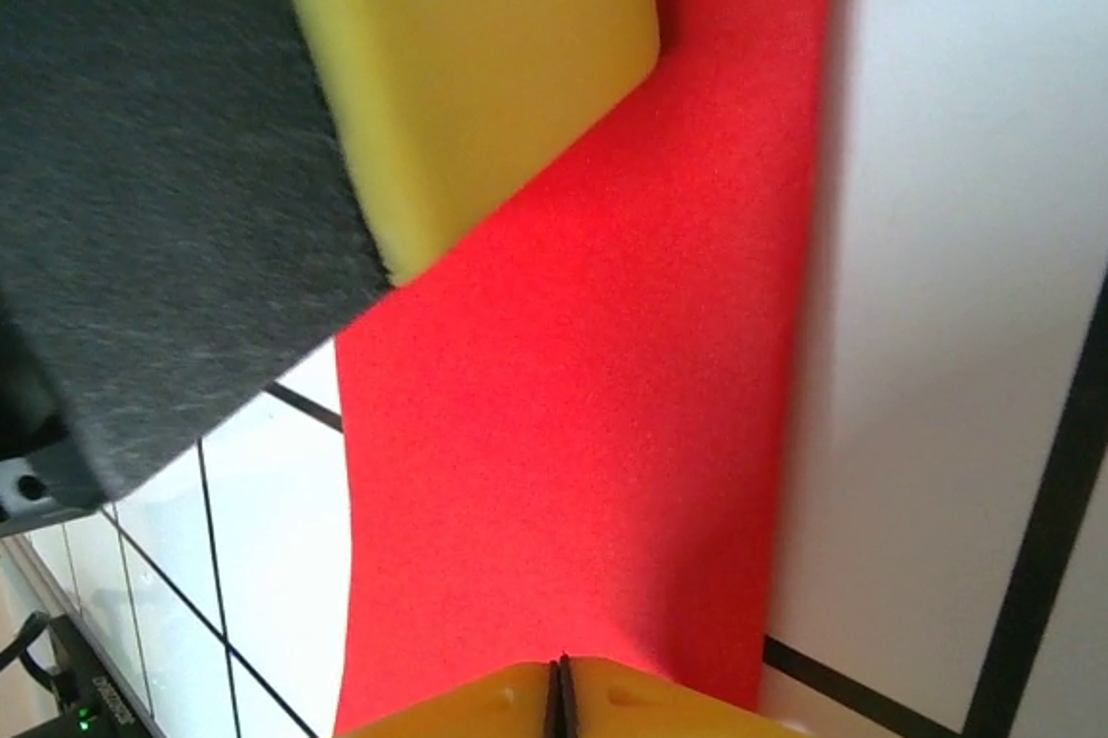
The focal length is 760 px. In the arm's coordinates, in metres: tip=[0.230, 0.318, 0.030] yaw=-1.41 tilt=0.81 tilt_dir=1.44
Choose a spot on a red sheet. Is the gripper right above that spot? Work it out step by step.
Red sheet: at (565, 403)
Going straight down, the gripper lands at: (641, 648)
Gap right in the picture ≈ -0.013 m
Gap up in the picture ≈ 0.033 m
Picture right, in the arm's axes = (cos(yaw), sin(yaw)) = (cos(-1.41), sin(-1.41)) = (0.160, -0.987)
Picture up, in the arm's axes = (-sin(yaw), cos(yaw)) = (0.987, 0.160)
Move = gap right × picture right + gap up × picture up = -0.013 × (0.160, -0.987) + 0.033 × (0.987, 0.160) = (0.030, 0.018) m
Goal = tip + move = (0.230, 0.318) + (0.030, 0.018) = (0.260, 0.336) m
Distance to move = √(0.030² + 0.018²) = 0.035 m
Lined up (within 0.02 m)? 0.035 ≥ 0.02, so no
